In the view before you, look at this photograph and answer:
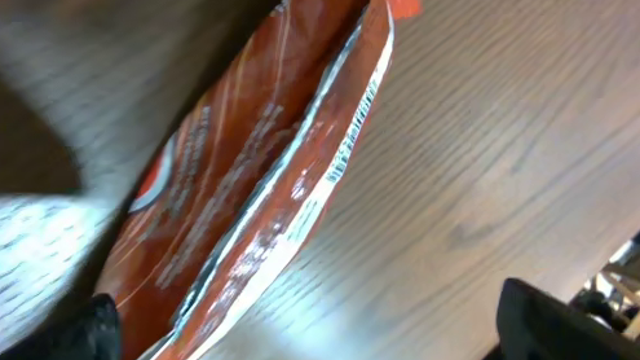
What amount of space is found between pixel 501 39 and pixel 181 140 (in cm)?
14.5

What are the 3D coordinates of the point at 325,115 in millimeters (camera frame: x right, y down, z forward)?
(1, -16, 106)

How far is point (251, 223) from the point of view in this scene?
4.21 inches

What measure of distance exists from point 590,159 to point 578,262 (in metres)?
0.137

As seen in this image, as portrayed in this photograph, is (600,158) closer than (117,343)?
No

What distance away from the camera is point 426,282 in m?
0.245

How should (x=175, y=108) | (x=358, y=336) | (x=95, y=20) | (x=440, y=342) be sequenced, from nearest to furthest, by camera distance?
1. (x=95, y=20)
2. (x=175, y=108)
3. (x=358, y=336)
4. (x=440, y=342)

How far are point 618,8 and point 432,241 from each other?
16.1 centimetres

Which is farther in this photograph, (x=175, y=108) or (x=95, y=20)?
(x=175, y=108)

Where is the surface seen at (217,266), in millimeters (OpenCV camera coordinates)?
(-26, 22, 106)

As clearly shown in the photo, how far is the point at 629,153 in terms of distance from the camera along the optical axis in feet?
1.128

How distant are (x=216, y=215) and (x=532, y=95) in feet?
0.602

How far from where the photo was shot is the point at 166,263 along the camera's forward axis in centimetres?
11.2

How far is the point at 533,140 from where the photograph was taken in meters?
0.243

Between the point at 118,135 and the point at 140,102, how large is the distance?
10 millimetres

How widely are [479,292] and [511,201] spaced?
0.073m

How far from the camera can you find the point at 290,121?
0.108 meters

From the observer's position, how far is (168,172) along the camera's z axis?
0.381 ft

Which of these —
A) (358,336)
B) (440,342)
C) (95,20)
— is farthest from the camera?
(440,342)

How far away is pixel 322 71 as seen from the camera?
0.106 meters

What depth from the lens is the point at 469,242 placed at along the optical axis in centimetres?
25.5

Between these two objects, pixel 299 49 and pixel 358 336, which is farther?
pixel 358 336

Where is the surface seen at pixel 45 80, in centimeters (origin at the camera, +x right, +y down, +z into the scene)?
(-6.4, -2.3, 9.3)
